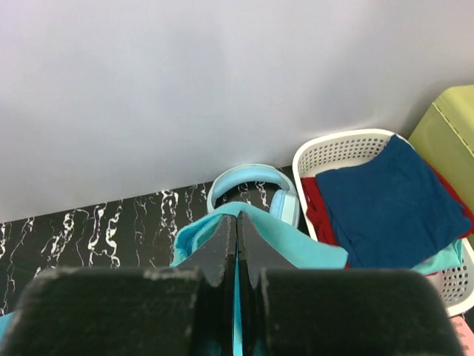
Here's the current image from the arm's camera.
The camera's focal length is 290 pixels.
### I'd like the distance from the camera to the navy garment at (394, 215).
50.1 cm

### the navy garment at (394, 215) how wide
19.5 cm

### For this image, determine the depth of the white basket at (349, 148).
62.0 cm

